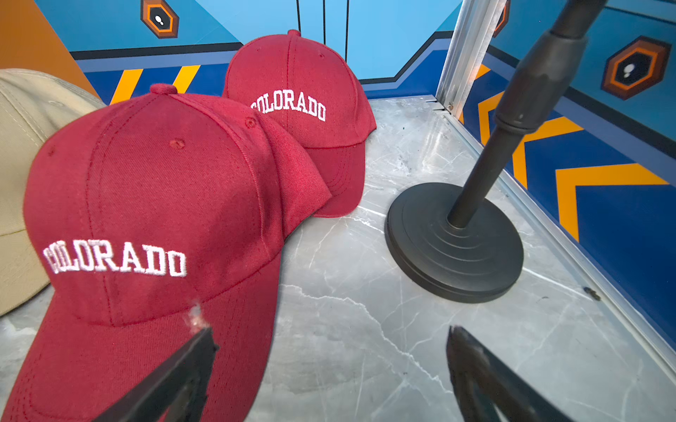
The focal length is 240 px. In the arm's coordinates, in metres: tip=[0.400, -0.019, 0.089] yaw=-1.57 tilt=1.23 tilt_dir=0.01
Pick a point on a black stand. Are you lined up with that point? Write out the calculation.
Black stand: pixel (458, 251)
Where the gripper would land if lowered vertically: (332, 381)
Offset right in the picture ≈ 0.103 m
Offset up in the picture ≈ 0.081 m
Picture right, in the arm's axes = (cos(yaw), sin(yaw)) = (cos(-1.57), sin(-1.57)) = (0.001, -1.000)
Picture up, in the arm's axes = (-sin(yaw), cos(yaw)) = (1.000, 0.001)
Move = offset right * picture right + offset up * picture up = 0.103 * (0.001, -1.000) + 0.081 * (1.000, 0.001) = (0.081, -0.103) m
Target = tip + move = (0.400, -0.019) + (0.081, -0.103) = (0.481, -0.122) m
Distance to move = sqrt(0.081^2 + (-0.103)^2) = 0.131 m
Lined up (within 0.02 m)? 0.131 >= 0.02, so no
